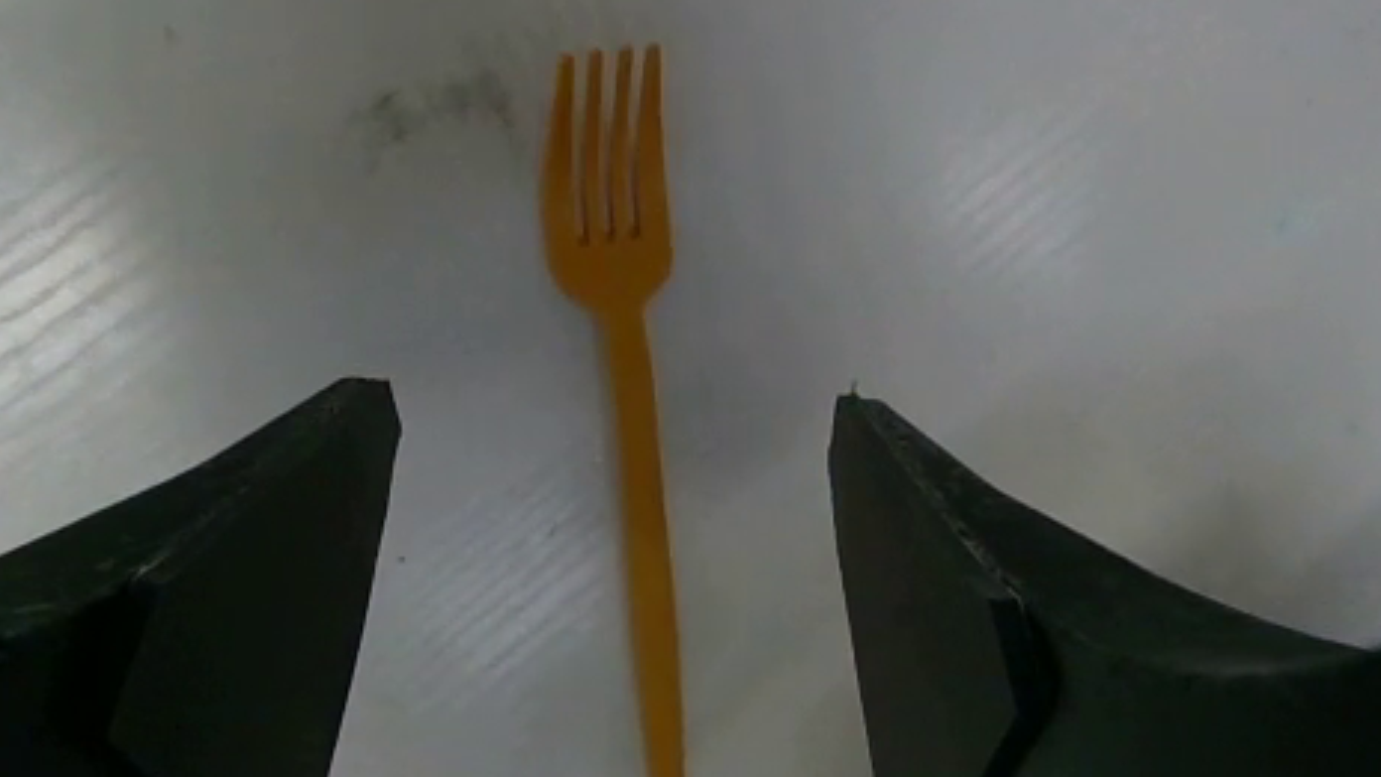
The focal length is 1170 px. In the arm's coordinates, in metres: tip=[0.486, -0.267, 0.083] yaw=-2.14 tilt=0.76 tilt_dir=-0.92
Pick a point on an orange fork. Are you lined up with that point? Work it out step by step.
Orange fork: pixel (602, 189)
Spot straight below the gripper: (512, 318)
Error right in the picture ≈ 0.017 m
Error up in the picture ≈ 0.022 m
Picture right, in the arm's axes = (cos(yaw), sin(yaw)) = (cos(-2.14), sin(-2.14)) = (-0.539, -0.842)
Picture up, in the arm's axes = (-sin(yaw), cos(yaw)) = (0.842, -0.539)
Move = error right × picture right + error up × picture up = 0.017 × (-0.539, -0.842) + 0.022 × (0.842, -0.539) = (0.009, -0.026) m
New position = tip + move = (0.486, -0.267) + (0.009, -0.026) = (0.495, -0.293) m
Length of the move = √(0.009² + (-0.026)²) = 0.028 m
Lined up (within 0.02 m)? 0.028 ≥ 0.02, so no
